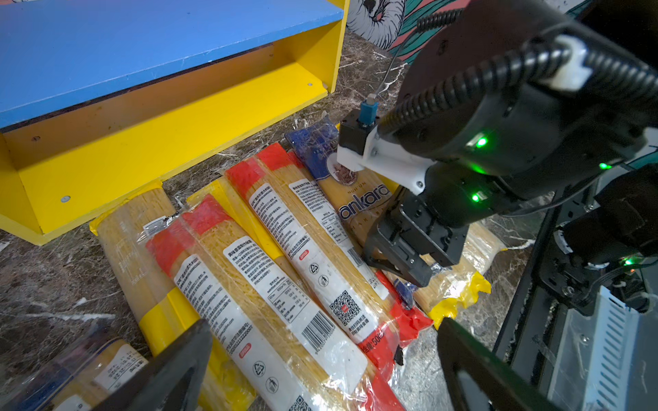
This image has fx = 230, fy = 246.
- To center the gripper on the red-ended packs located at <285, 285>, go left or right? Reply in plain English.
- Easy: left.
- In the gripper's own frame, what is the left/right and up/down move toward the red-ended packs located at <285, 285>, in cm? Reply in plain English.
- Move 3.6cm left and 8.0cm down.
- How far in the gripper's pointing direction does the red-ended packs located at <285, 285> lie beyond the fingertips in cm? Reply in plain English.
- The red-ended packs located at <285, 285>: 10.0cm.
